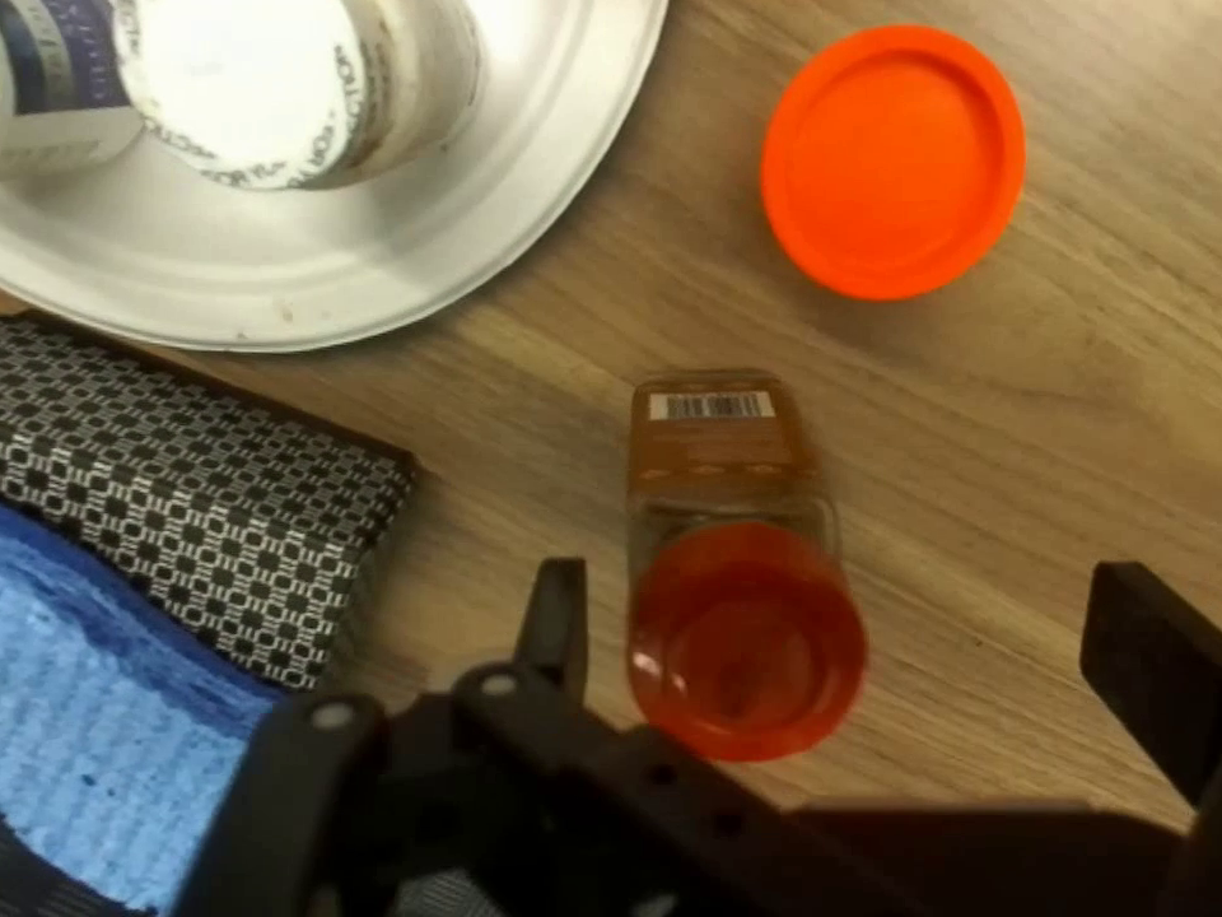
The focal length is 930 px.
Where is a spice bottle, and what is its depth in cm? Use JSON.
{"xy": [746, 651], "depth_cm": 16.5}
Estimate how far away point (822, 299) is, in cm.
24.9
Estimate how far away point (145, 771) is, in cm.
21.4
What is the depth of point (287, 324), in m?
0.233
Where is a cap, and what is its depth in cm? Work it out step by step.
Pixel: (894, 157)
Opposite edges: (763, 163), (1024, 163)
Size in the image = 1024 - 763 = 261 px
Physical size ≈ 5.1 cm
Distance = focal length × physical size / size in the image = 930 × 5.1 / 261 = 18.2 cm
